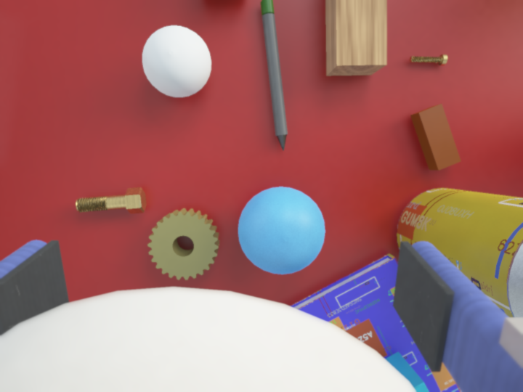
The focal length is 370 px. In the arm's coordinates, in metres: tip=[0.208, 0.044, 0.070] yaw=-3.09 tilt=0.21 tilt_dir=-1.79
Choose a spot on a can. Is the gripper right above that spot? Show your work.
Can: pixel (473, 239)
Where the gripper would land: (235, 211)
Error right in the image ≈ 0.121 m
Error up in the image ≈ -0.002 m
Image right, in the arm's axes = (cos(yaw), sin(yaw)) = (cos(-3.09), sin(-3.09)) = (-0.999, -0.052)
Image up, in the arm's axes = (-sin(yaw), cos(yaw)) = (0.052, -0.999)
Move = error right × image right + error up × image up = 0.121 × (-0.999, -0.052) + (-0.002) × (0.052, -0.999) = (-0.121, -0.004) m
Target = tip + move = (0.208, 0.044) + (-0.121, -0.004) = (0.087, 0.040) m
Length of the move = √((-0.121)² + (-0.004)²) = 0.121 m
Lined up (within 0.02 m)? 0.121 ≥ 0.02, so no
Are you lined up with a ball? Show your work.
Ball: pixel (281, 230)
Where the gripper would land: (235, 211)
Error right in the image ≈ 0.027 m
Error up in the image ≈ -0.003 m
Image right, in the arm's axes = (cos(yaw), sin(yaw)) = (cos(-3.09), sin(-3.09)) = (-0.999, -0.052)
Image up, in the arm's axes = (-sin(yaw), cos(yaw)) = (0.052, -0.999)
Move = error right × image right + error up × image up = 0.027 × (-0.999, -0.052) + (-0.003) × (0.052, -0.999) = (-0.027, 0.002) m
Target = tip + move = (0.208, 0.044) + (-0.027, 0.002) = (0.181, 0.046) m
Length of the move = √((-0.027)² + 0.002²) = 0.027 m
Lined up (within 0.02 m)? 0.027 ≥ 0.02, so no
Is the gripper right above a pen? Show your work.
Pen: pixel (274, 70)
Where the gripper would land: (235, 211)
Error right in the image ≈ 0.026 m
Error up in the image ≈ 0.099 m
Image right, in the arm's axes = (cos(yaw), sin(yaw)) = (cos(-3.09), sin(-3.09)) = (-0.999, -0.052)
Image up, in the arm's axes = (-sin(yaw), cos(yaw)) = (0.052, -0.999)
Move = error right × image right + error up × image up = 0.026 × (-0.999, -0.052) + 0.099 × (0.052, -0.999) = (-0.021, -0.100) m
Target = tip + move = (0.208, 0.044) + (-0.021, -0.100) = (0.187, -0.056) m
Length of the move = √((-0.021)² + (-0.100)²) = 0.102 m
Lined up (within 0.02 m)? 0.102 ≥ 0.02, so no
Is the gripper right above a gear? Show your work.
Gear: pixel (180, 256)
Where the gripper would land: (235, 211)
Error right in the image ≈ -0.038 m
Error up in the image ≈ -0.028 m
Image right, in the arm's axes = (cos(yaw), sin(yaw)) = (cos(-3.09), sin(-3.09)) = (-0.999, -0.052)
Image up, in the arm's axes = (-sin(yaw), cos(yaw)) = (0.052, -0.999)
Move = error right × image right + error up × image up = -0.038 × (-0.999, -0.052) + (-0.028) × (0.052, -0.999) = (0.037, 0.030) m
Target = tip + move = (0.208, 0.044) + (0.037, 0.030) = (0.245, 0.074) m
Length of the move = √(0.037² + 0.030²) = 0.048 m
Lined up (within 0.02 m)? 0.048 ≥ 0.02, so no
